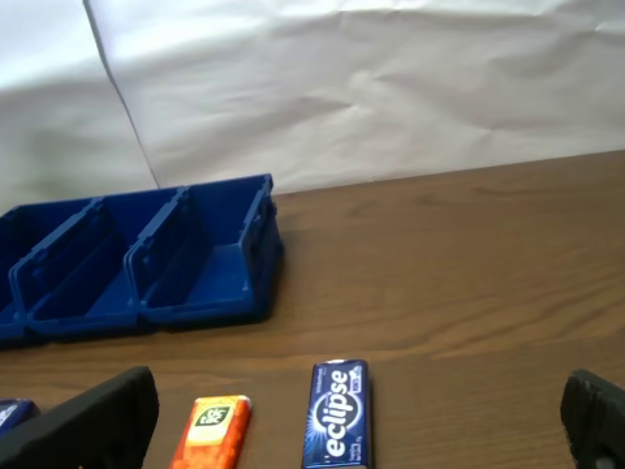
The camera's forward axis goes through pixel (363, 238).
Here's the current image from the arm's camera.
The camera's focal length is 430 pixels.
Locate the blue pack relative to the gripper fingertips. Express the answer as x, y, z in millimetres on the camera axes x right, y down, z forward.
(-16, 80, 165)
